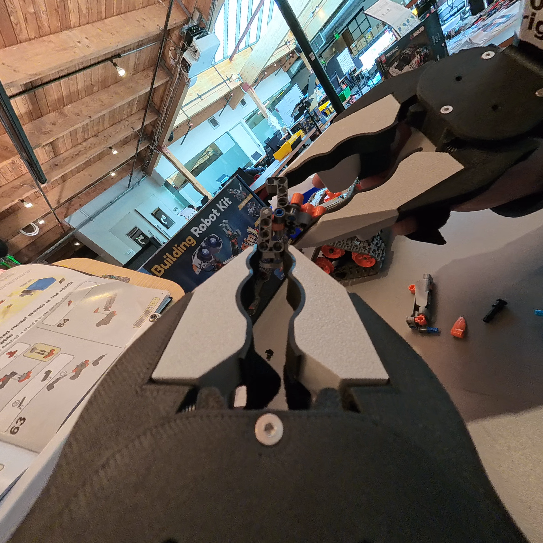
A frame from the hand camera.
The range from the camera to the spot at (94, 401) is 5.8 cm.
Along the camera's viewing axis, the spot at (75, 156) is 454.5 cm out.
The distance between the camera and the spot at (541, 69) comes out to 12.1 cm.
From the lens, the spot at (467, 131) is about 12.5 cm away.
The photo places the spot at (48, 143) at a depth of 388.2 cm.
